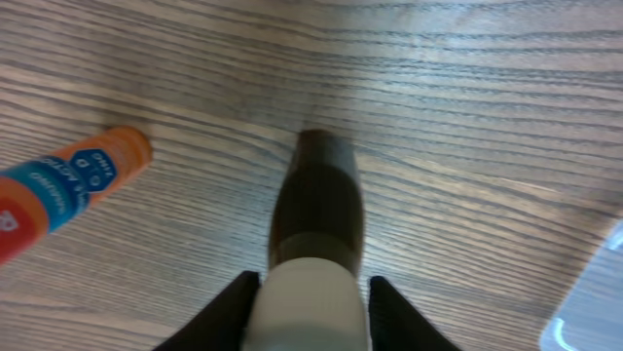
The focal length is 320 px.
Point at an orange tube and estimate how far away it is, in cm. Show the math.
Pixel: (72, 180)
Endpoints: (44, 156), (81, 212)
Span in the image = √((81 - 44)² + (212 - 156)²) = 67 px
Physical span ≈ 2.5 cm
Distance = focal length · physical span / span in the image = 320 · 2.5 / 67 = 11.9 cm
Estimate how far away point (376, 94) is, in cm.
15.3
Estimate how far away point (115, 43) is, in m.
0.153
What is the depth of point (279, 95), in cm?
15.6
